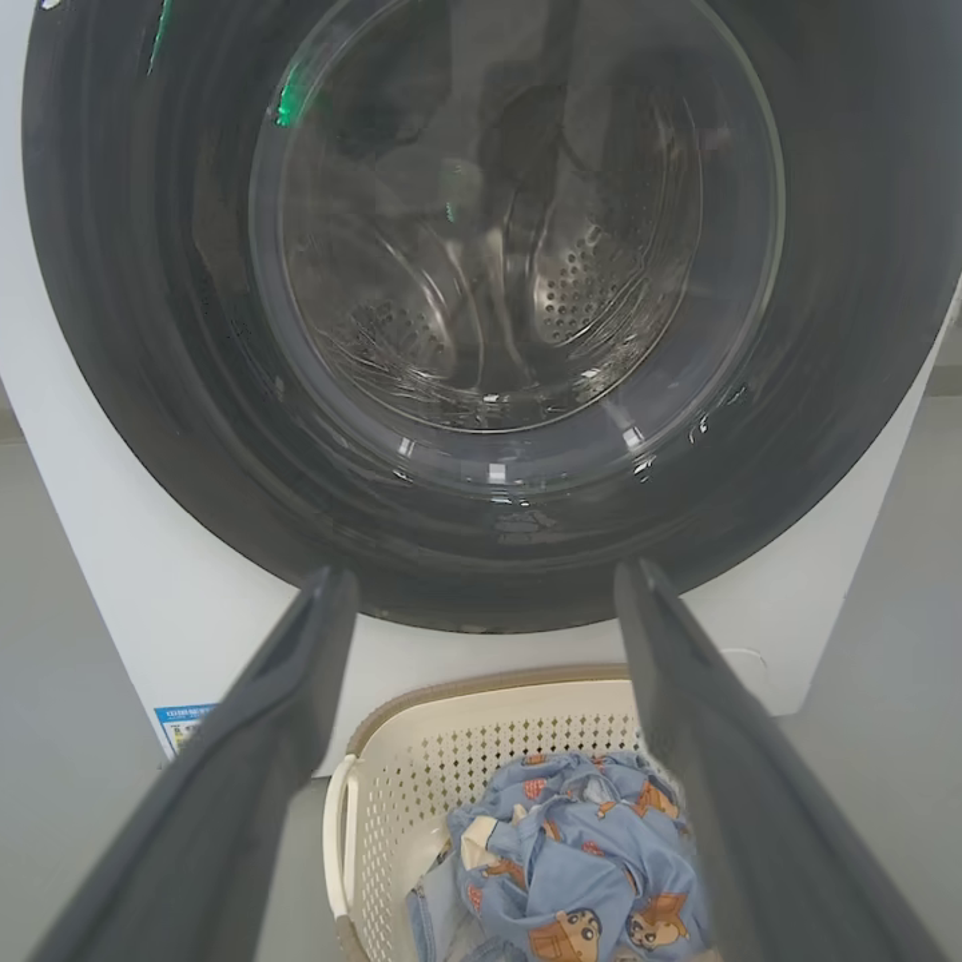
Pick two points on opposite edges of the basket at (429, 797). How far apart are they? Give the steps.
Actual span: about 23.8 cm
Endpoints: (328, 894), (572, 664)
Apparent span = sqrt((572 - 328)^2 + (894 - 664)^2) = 335 px
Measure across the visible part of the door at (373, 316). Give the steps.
Actual span: about 46.0 cm
Endpoints: (56, 316), (941, 316)
Apparent span = 941 - 56 = 885 px
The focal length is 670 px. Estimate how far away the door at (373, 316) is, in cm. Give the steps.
Depth = focal length * actual span / apparent span = 670 * 46.0 / 885 = 34.8 cm
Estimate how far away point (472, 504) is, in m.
0.436
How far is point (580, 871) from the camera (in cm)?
43.8
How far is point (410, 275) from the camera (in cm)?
41.4
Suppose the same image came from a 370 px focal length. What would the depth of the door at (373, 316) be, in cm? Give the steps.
Depth = focal length * actual span / apparent span = 370 * 46.0 / 885 = 19.2 cm
